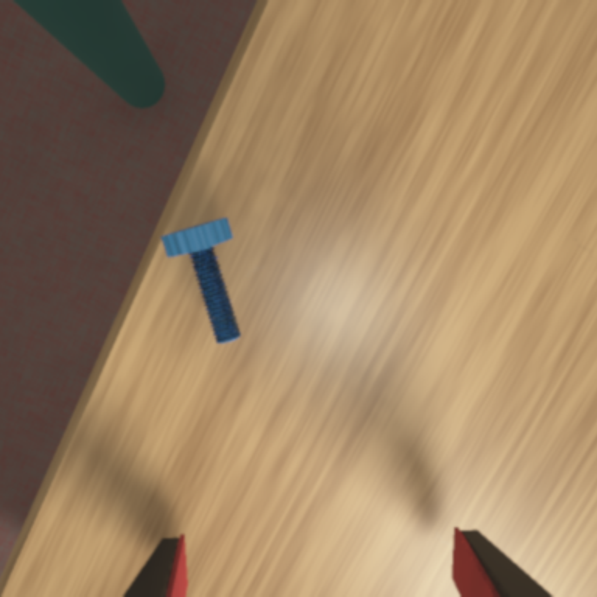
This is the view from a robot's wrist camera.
Estimate how much forward motion is left before the fingertips come level with point <524, 453>.
About 0.008 m, forward only.
How far do I need to slide sideways to line up with the bolt?
My estimate is 0.021 m to the left.
Point <229, 384>: how far in front of the fingers, along the direction the hand points?
Something like 0.005 m.
